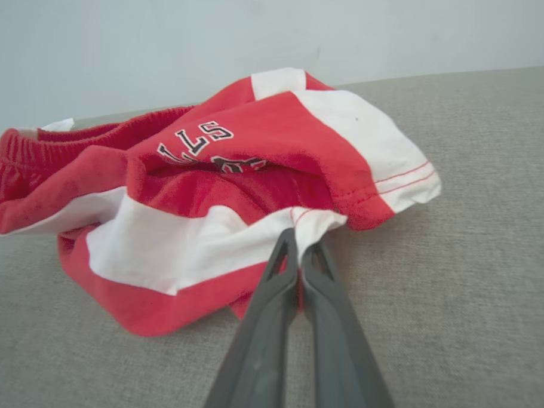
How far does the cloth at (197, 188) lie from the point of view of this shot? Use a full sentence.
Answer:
The cloth at (197, 188) appears at a camera distance of 15.9 cm.
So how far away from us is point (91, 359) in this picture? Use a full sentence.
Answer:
The estimated depth of point (91, 359) from the camera is 15.6 cm.
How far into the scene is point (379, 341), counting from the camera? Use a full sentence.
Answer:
The camera is separated from point (379, 341) by 11.6 cm.
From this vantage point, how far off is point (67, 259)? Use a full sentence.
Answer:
The z-distance from the camera to point (67, 259) is 18.2 cm.
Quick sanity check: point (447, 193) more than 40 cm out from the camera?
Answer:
No.
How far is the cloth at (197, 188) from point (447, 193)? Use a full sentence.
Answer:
Measured in 3D, the distance from the cloth at (197, 188) to point (447, 193) is 14.1 cm.
